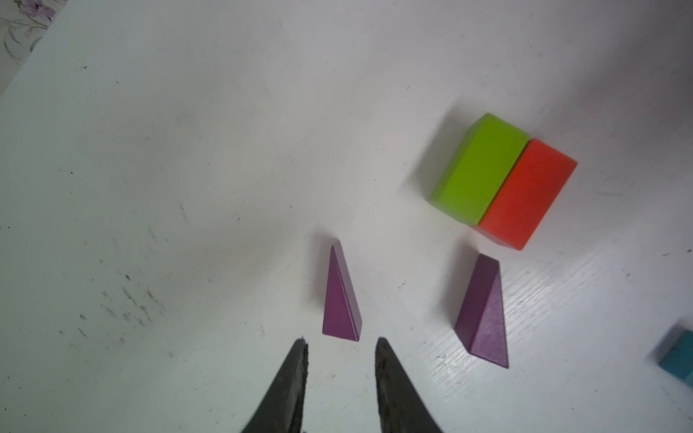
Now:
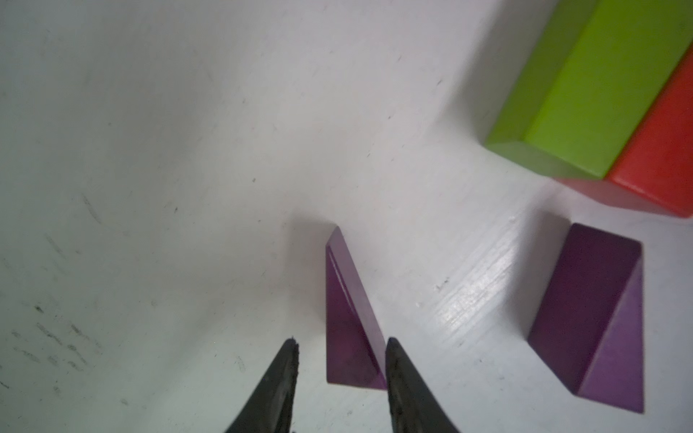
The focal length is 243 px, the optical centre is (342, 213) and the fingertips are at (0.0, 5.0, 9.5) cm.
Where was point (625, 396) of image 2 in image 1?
[498, 357]
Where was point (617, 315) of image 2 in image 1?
[489, 302]
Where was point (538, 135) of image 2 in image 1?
[446, 199]
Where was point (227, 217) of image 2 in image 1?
[270, 227]
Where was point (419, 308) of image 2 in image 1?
[386, 300]
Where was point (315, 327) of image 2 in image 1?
[318, 306]
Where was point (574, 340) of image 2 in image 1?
[472, 322]
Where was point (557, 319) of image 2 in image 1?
[467, 312]
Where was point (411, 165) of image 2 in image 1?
[386, 208]
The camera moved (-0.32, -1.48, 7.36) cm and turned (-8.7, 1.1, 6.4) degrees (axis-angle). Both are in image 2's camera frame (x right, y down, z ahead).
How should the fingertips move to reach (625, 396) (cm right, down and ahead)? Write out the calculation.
Same point in image 1: (498, 357)
Lens distortion: small
Corrected for the turn = (498, 357) rotated by (8.7, -1.1, -6.4) degrees = (493, 294)
Disparity in x = 493 - 625 = -132 px
Pixels from centre = 493 - 342 = 151 px
Depth = (focal length * move right - pixels from centre * move ahead) / disparity = (243 * (-0.32) - 151 * 7.36) / (-132) = (-77.76 - 1111.36) / (-132) = -1189.12 / (-132) = 9.0 cm
Right of the camera ≈ 10.5 cm
Down from the camera ≈ 6.4 cm
From the fingertips = (right, down, depth) - fingertips = (10.5, 6.4, 9.0) - (0.0, 5.0, 9.5) = (10.5, 1.4, -0.5) cm
Between the fingers? no
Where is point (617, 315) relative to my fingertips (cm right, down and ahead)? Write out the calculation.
Same point in image 1: (489, 302)
Lens distortion: small
Corrected for the turn = (489, 302) rotated by (8.7, -1.1, -6.4) degrees = (484, 246)
Disparity in x = 484 - 617 = -133 px
Pixels from centre = 484 - 342 = 142 px
Depth = (focal length * move right - pixels from centre * move ahead) / disparity = (243 * (-0.32) - 142 * 7.36) / (-133) = (-77.76 - 1045.12) / (-133) = -1122.88 / (-133) = 8.4 cm
Right of the camera ≈ 9.5 cm
Down from the camera ≈ 3.4 cm
From the fingertips = (right, down, depth) - fingertips = (9.5, 3.4, 8.4) - (0.0, 5.0, 9.5) = (9.5, -1.6, -1.1) cm
Between the fingers? no
